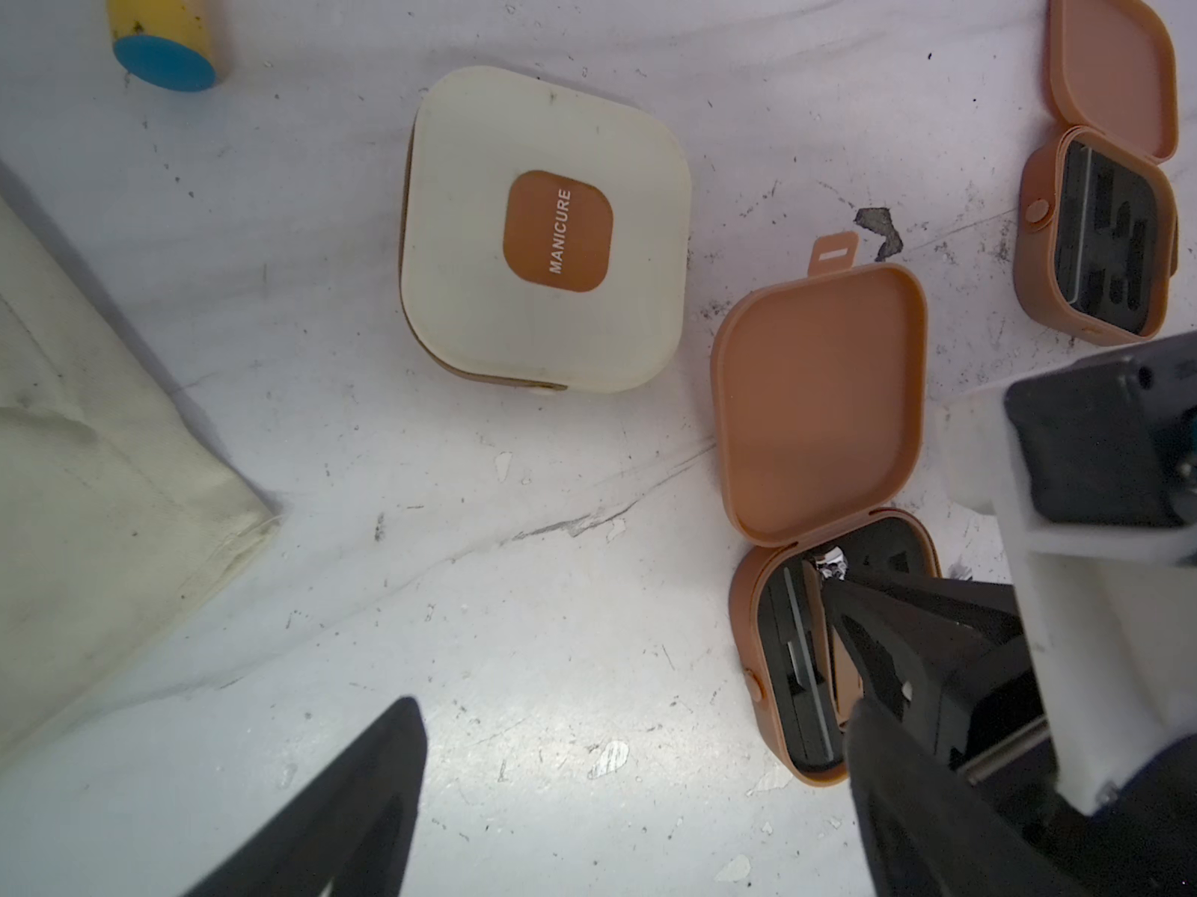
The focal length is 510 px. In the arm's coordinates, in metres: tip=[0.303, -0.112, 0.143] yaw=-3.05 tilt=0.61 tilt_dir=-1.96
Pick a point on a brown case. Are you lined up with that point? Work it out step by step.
Brown case: pixel (821, 344)
Spot straight below the gripper: (553, 589)
Offset right in the image: about 0.111 m
Offset up in the image: about 0.098 m
Image right, in the arm's axes = (cos(yaw), sin(yaw)) = (cos(-3.05), sin(-3.05)) = (-0.996, -0.091)
Image up, in the arm's axes = (-sin(yaw), cos(yaw)) = (0.091, -0.996)
Move = offset right * image right + offset up * image up = 0.111 * (-0.996, -0.091) + 0.098 * (0.091, -0.996) = (-0.102, -0.108) m
Goal = tip + move = (0.303, -0.112) + (-0.102, -0.108) = (0.201, -0.220) m
Distance to move = sqrt((-0.102)^2 + (-0.108)^2) = 0.149 m
Lined up (within 0.02 m)? 0.149 >= 0.02, so no
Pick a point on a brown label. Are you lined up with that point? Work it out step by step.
Brown label: pixel (556, 216)
Spot straight below the gripper: (553, 589)
Offset right in the image: about -0.003 m
Offset up in the image: about 0.138 m
Image right, in the arm's axes = (cos(yaw), sin(yaw)) = (cos(-3.05), sin(-3.05)) = (-0.996, -0.091)
Image up, in the arm's axes = (-sin(yaw), cos(yaw)) = (0.091, -0.996)
Move = offset right * image right + offset up * image up = -0.003 * (-0.996, -0.091) + 0.138 * (0.091, -0.996) = (0.016, -0.137) m
Goal = tip + move = (0.303, -0.112) + (0.016, -0.137) = (0.319, -0.249) m
Distance to move = sqrt(0.016^2 + (-0.137)^2) = 0.138 m
Lined up (within 0.02 m)? 0.138 >= 0.02, so no
